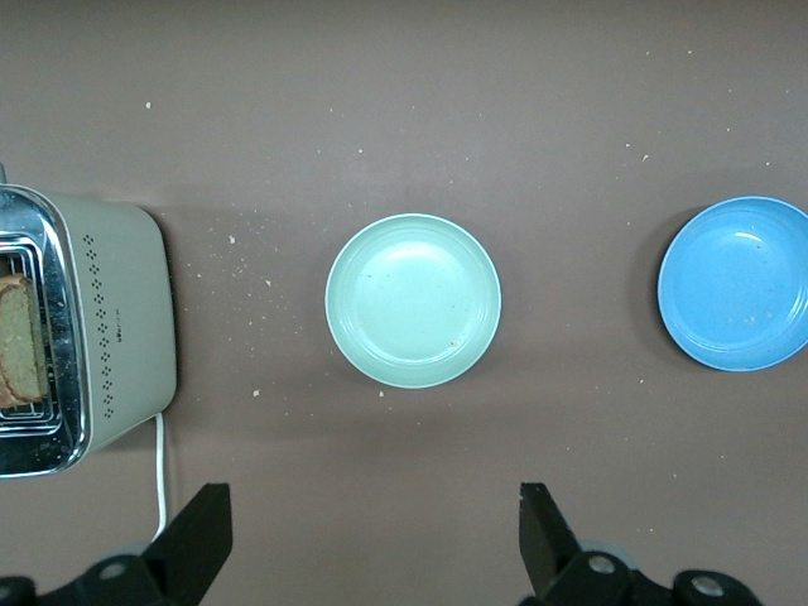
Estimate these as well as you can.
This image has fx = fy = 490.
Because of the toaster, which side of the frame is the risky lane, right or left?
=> left
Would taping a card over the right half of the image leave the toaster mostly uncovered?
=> yes
